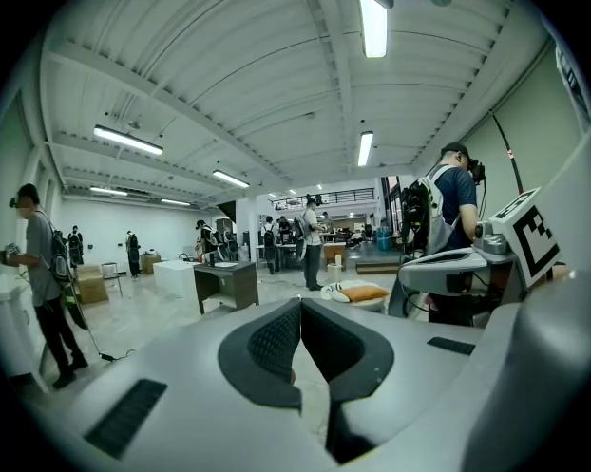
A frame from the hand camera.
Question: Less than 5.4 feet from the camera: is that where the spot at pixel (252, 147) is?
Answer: no

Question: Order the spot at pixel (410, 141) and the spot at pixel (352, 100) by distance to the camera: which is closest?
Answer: the spot at pixel (352, 100)

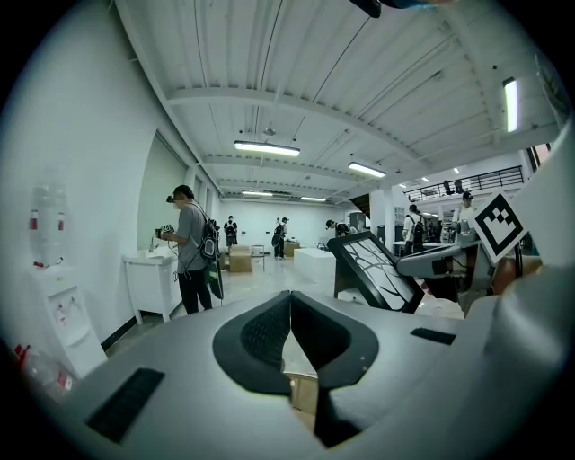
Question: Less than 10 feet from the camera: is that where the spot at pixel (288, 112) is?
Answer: yes

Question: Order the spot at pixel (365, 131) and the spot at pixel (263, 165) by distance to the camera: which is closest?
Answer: the spot at pixel (365, 131)

